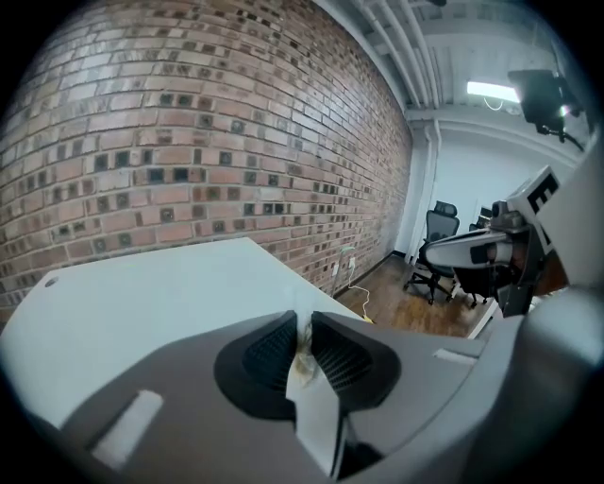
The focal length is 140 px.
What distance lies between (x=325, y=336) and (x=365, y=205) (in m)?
1.277

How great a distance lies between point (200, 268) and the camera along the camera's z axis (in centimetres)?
30.4

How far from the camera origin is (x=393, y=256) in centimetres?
252.4

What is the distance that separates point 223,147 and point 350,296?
152.9 cm

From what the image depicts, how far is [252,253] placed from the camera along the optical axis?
0.414 m

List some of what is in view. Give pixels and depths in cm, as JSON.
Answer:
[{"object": "brick wall", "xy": [189, 143], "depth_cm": 31.3}]

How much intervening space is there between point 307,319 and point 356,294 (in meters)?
1.514

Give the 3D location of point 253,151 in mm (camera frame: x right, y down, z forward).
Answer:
(-178, -329, 458)

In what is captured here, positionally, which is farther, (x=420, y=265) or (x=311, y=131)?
(x=420, y=265)

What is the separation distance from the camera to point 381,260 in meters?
2.123

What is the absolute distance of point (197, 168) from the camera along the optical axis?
1.181 ft

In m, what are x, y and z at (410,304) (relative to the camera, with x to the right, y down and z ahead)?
(1.180, 0.697, 1.249)

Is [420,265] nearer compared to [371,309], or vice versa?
[371,309]

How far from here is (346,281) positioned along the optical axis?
137.5 cm

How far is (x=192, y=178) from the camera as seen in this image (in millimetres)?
358

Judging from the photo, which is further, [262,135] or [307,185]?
[307,185]

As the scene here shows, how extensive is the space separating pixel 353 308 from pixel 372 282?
0.602m

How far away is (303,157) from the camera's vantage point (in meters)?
0.609
